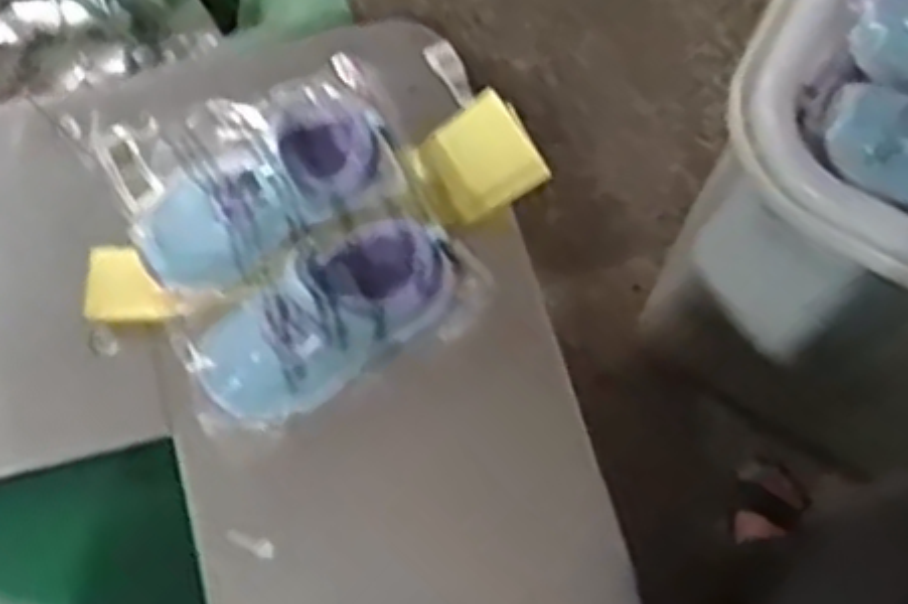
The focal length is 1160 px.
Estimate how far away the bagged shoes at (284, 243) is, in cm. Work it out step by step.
Endpoints: (92, 320), (407, 154)
Physical span ≈ 21.7 cm
Span in pixels = √((407 - 92)² + (320 - 154)²) = 356 px
Depth = focal length · physical span / span in pixels = 1160 · 21.7 / 356 = 70.7 cm
